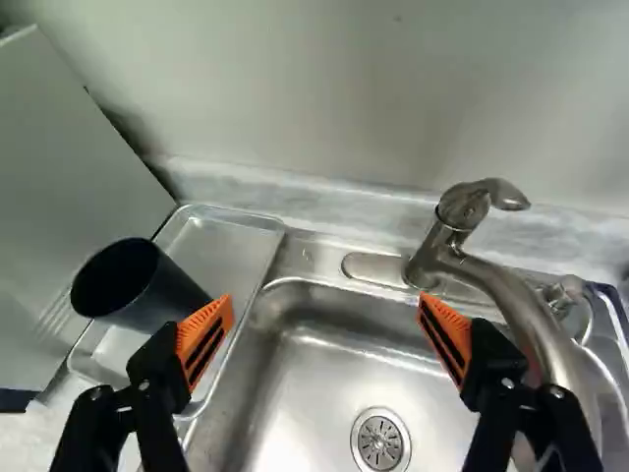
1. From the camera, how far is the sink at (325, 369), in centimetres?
52 cm
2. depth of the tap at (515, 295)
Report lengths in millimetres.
173 mm
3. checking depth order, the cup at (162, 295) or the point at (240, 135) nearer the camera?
the cup at (162, 295)
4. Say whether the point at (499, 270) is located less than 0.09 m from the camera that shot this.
no
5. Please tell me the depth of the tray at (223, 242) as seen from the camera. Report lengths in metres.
0.46 m
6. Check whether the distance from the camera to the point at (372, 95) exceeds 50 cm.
no
